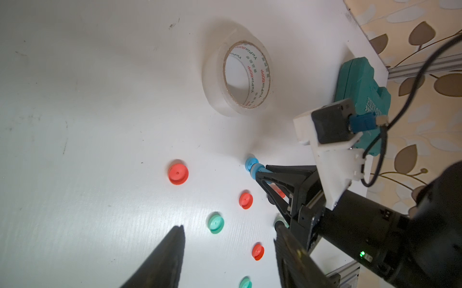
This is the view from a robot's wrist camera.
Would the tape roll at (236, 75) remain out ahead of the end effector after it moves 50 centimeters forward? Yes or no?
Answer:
No
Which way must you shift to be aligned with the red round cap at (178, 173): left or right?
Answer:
left
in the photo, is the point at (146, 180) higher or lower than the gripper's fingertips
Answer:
Higher
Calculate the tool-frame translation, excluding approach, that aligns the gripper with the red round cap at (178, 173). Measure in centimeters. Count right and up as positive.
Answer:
[-7.0, -4.4]
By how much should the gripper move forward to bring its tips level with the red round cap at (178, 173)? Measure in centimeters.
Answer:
11.5
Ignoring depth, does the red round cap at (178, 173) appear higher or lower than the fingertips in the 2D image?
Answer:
Higher
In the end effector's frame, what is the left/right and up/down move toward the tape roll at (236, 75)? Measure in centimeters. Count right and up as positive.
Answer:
[1.0, 6.3]
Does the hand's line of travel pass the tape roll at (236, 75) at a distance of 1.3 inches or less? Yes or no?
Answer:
No
